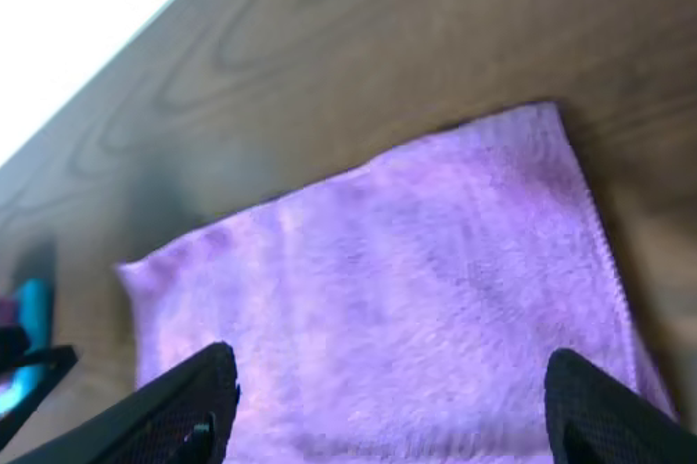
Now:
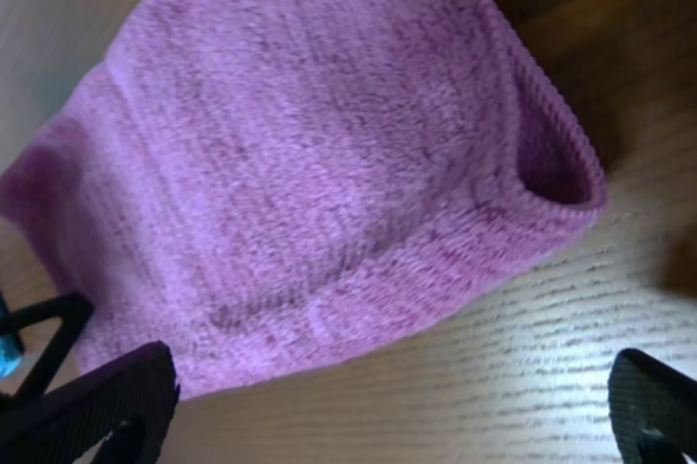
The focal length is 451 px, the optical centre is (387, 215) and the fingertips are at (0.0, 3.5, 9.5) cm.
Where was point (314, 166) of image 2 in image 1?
[444, 355]
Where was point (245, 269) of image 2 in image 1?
[344, 409]
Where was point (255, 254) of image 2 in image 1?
[360, 400]
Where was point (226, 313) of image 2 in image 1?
[309, 440]
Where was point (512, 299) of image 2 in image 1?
out of view
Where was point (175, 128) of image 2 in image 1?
[325, 278]
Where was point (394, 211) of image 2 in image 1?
[509, 420]
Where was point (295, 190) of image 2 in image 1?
[419, 365]
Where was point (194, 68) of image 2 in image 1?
[362, 242]
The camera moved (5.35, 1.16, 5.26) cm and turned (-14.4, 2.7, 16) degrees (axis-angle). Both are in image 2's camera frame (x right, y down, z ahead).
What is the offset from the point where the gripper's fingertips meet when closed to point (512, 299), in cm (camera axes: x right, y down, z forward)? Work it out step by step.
Match in image 1: out of view, so can't triangulate
Estimated depth ≈ 12.8 cm
Right of the camera = (x − centre x) × depth ÷ focal length = (512 − 387) × 12.8 ÷ 451 = 3.5 cm
Down from the camera = (y − centre y) × depth ÷ focal length = (299 − 215) × 12.8 ÷ 451 = 2.4 cm
From the fingertips = (right, down, depth) − fingertips = (3.5, 2.4, 12.8) − (0.0, 3.5, 9.5) = (3.5, -1.1, 3.3) cm
Between the fingers? no
